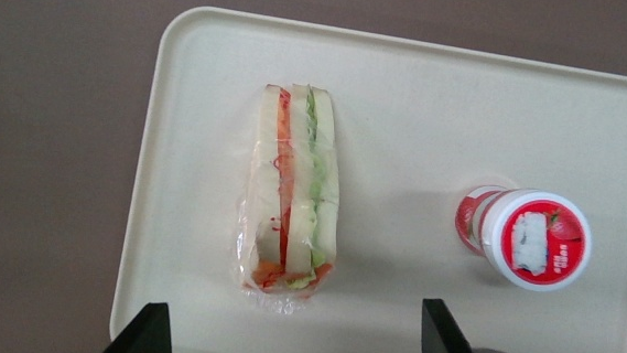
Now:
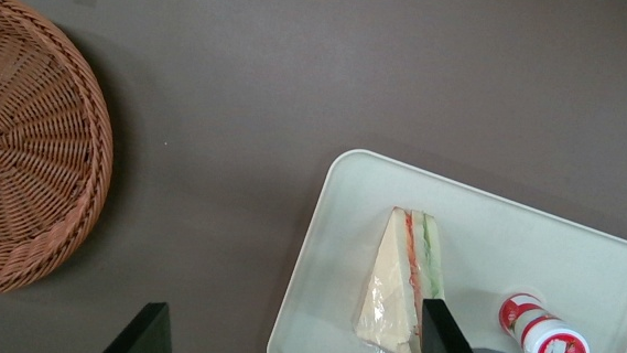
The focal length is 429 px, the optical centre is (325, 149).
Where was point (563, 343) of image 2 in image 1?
[540, 217]
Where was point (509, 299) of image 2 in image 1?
[465, 197]
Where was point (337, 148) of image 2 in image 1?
[174, 17]
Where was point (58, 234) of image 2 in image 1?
out of view
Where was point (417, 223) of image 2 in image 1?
[297, 97]
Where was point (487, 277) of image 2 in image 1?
[425, 169]
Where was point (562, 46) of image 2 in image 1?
out of view
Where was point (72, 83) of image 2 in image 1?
out of view
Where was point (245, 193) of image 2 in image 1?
[54, 103]
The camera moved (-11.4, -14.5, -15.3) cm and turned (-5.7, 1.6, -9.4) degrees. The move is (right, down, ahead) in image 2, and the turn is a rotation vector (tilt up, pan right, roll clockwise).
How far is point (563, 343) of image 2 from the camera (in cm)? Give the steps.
In image 1: (540, 217)
Lens distortion: small
Corrected for the turn = (540, 217) rotated by (5.7, -1.6, 9.4) degrees = (512, 206)
Disparity in y = 206 − 343 = -137 px
Pixels from centre = 206 − 149 = 57 px
Depth = (focal length × move down − pixels from centre × move ahead) ÷ disparity = (429 × (-14.5) − 57 × (-15.3)) ÷ (-137) = (-6220.5 − (-872.1)) ÷ (-137) = -5348.4 ÷ (-137) = 39.0 cm
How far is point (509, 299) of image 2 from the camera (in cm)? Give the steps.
In image 1: (465, 197)
Lens distortion: small
Corrected for the turn = (465, 197) rotated by (5.7, -1.6, 9.4) degrees = (445, 175)
Disparity in y = 175 − 299 = -124 px
Pixels from centre = 175 − 149 = 26 px
Depth = (focal length × move down − pixels from centre × move ahead) ÷ disparity = (429 × (-14.5) − 26 × (-15.3)) ÷ (-124) = (-6220.5 − (-397.8)) ÷ (-124) = -5822.7 ÷ (-124) = 47.0 cm
